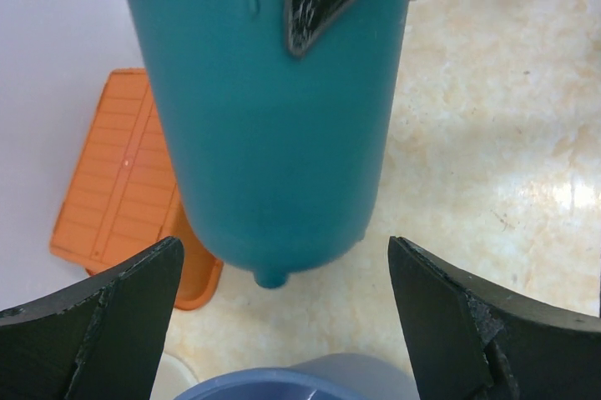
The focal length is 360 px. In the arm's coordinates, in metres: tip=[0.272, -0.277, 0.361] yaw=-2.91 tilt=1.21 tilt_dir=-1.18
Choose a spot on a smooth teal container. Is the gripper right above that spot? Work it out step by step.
Smooth teal container: at (274, 117)
Spot straight below the gripper: (393, 291)
Error right in the image ~ -0.033 m
Error up in the image ~ 0.100 m
Image right, in the arm's axes = (cos(yaw), sin(yaw)) = (cos(-2.91), sin(-2.91)) = (-0.973, -0.230)
Image up, in the arm's axes = (-sin(yaw), cos(yaw)) = (0.230, -0.973)
Move = error right * image right + error up * image up = -0.033 * (-0.973, -0.230) + 0.100 * (0.230, -0.973) = (0.055, -0.090) m
Target = tip + move = (0.272, -0.277) + (0.055, -0.090) = (0.327, -0.367) m
Length of the move = sqrt(0.055**2 + (-0.090)**2) = 0.105 m
Lined up (within 0.02 m)? 0.105 >= 0.02, so no
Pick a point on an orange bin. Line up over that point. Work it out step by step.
Orange bin: at (122, 212)
Spot straight below the gripper: (393, 291)
Error right in the image ~ -0.345 m
Error up in the image ~ 0.110 m
Image right, in the arm's axes = (cos(yaw), sin(yaw)) = (cos(-2.91), sin(-2.91)) = (-0.973, -0.230)
Image up, in the arm's axes = (-sin(yaw), cos(yaw)) = (0.230, -0.973)
Move = error right * image right + error up * image up = -0.345 * (-0.973, -0.230) + 0.110 * (0.230, -0.973) = (0.361, -0.028) m
Target = tip + move = (0.272, -0.277) + (0.361, -0.028) = (0.633, -0.305) m
Length of the move = sqrt(0.361**2 + (-0.028)**2) = 0.362 m
Lined up before moving (within 0.02 m)? 0.362 >= 0.02, so no
